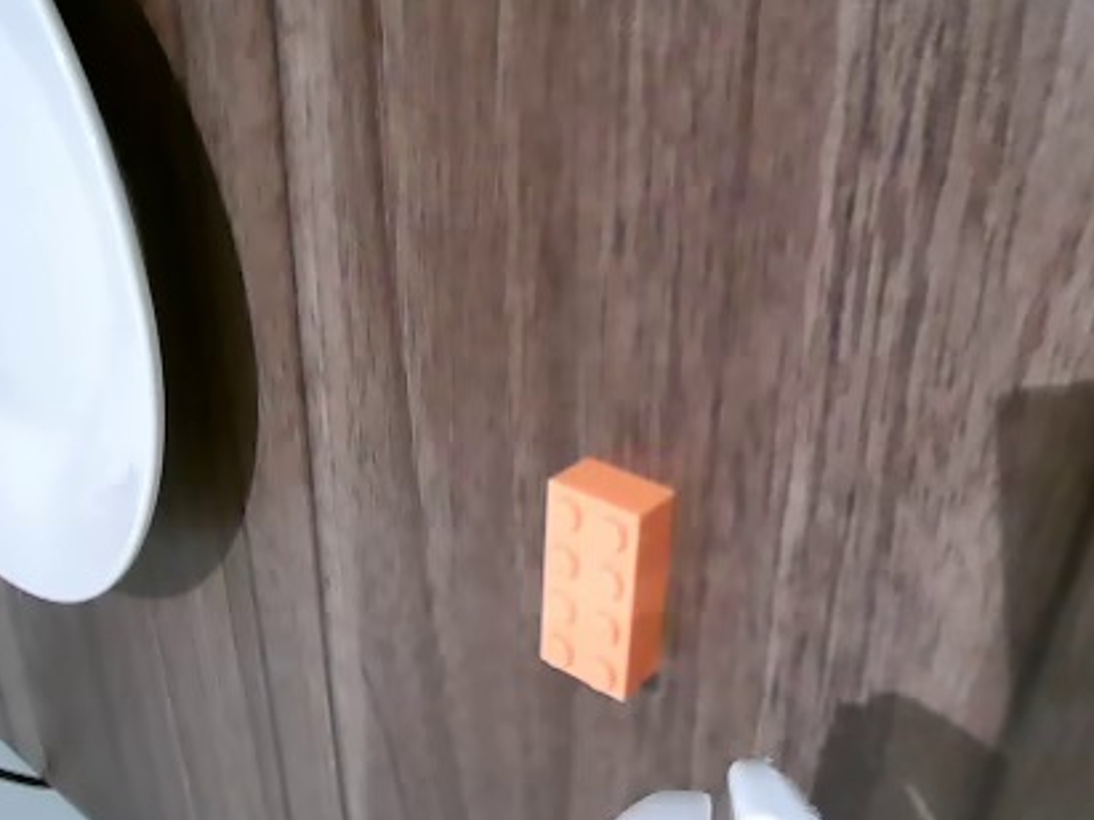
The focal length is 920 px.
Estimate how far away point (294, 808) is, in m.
0.24
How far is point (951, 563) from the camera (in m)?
0.12
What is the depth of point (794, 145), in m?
0.11
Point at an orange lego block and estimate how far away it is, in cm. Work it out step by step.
Location: (608, 517)
Opposite edges: (596, 689), (613, 466)
Apparent size = √((613 − 596)² + (689 − 466)²) = 224 px
True size ≈ 3.4 cm
Depth = focal length × true size ÷ apparent size = 920 × 3.4 ÷ 224 = 14.0 cm
